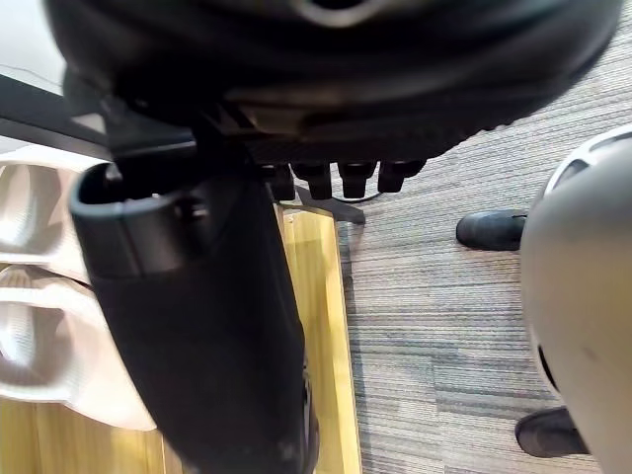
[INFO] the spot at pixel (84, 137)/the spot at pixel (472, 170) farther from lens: the spot at pixel (472, 170)
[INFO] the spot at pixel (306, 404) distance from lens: 7 centimetres
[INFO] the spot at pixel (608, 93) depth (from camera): 44 centimetres
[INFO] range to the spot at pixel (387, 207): 58 centimetres
